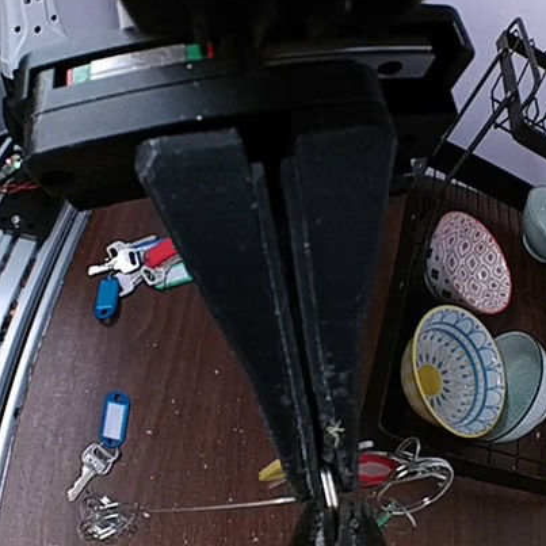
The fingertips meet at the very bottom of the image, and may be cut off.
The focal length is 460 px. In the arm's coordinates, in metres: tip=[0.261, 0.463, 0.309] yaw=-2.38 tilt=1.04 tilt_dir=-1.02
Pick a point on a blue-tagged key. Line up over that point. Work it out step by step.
Blue-tagged key: at (107, 430)
Where the gripper would land: (216, 533)
Offset right in the picture ~ -0.098 m
Offset up in the picture ~ 0.075 m
Picture right, in the arm's axes = (cos(yaw), sin(yaw)) = (cos(-2.38), sin(-2.38)) = (-0.724, -0.690)
Picture up, in the arm's axes = (-sin(yaw), cos(yaw)) = (0.690, -0.724)
Move = offset right * picture right + offset up * picture up = -0.098 * (-0.724, -0.690) + 0.075 * (0.690, -0.724) = (0.123, 0.013) m
Goal = tip + move = (0.261, 0.463) + (0.123, 0.013) = (0.384, 0.476) m
Distance to move = sqrt(0.123**2 + 0.013**2) = 0.124 m
Lined up to begin with (within 0.02 m)? 0.124 >= 0.02, so no
